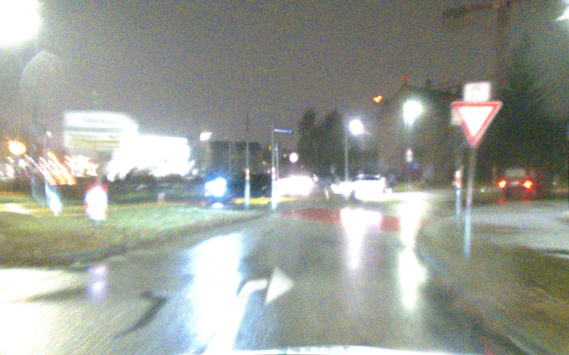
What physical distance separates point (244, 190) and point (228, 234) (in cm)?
1126

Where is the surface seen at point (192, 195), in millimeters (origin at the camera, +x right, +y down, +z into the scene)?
(-6554, 1368, 32455)

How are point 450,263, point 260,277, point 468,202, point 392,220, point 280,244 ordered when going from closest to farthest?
point 260,277, point 450,263, point 280,244, point 468,202, point 392,220

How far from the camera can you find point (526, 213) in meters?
17.9

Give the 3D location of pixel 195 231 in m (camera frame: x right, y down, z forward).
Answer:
(-2.47, 1.43, 12.61)

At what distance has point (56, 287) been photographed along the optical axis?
262 inches

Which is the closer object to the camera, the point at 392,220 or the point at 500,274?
the point at 500,274

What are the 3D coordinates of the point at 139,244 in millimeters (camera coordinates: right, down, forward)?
(-3196, 1421, 10194)

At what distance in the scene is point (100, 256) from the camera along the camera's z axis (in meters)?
8.80

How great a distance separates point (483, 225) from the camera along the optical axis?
14.1 m

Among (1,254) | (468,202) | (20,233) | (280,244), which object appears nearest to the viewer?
(1,254)

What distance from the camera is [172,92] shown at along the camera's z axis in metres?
12.8

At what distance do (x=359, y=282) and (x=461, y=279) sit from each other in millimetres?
1419

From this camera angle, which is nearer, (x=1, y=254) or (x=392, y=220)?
(x=1, y=254)

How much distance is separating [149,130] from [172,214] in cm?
444

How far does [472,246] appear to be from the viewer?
9506 mm

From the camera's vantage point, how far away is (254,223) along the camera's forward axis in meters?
15.2

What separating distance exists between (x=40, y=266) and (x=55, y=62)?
599 cm

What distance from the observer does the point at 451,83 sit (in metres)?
8.78

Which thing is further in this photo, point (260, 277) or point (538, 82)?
point (538, 82)

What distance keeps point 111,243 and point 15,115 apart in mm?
11282

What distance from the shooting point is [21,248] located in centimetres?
886

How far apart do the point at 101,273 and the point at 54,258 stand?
1.48 m
